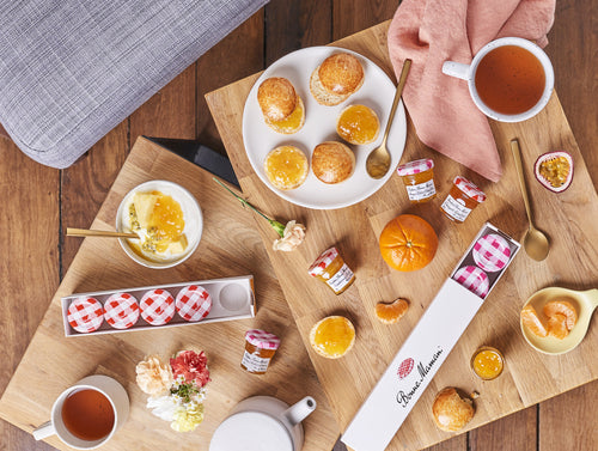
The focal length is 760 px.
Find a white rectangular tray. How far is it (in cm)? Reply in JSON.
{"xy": [219, 292], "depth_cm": 95.6}
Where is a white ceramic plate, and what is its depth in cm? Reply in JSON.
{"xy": [324, 129], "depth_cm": 91.6}
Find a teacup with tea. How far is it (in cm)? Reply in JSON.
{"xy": [507, 79], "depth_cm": 82.7}
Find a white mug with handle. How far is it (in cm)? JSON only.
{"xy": [475, 65], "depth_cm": 82.1}
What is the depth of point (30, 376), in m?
0.982
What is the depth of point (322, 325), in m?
0.907
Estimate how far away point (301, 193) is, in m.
0.916
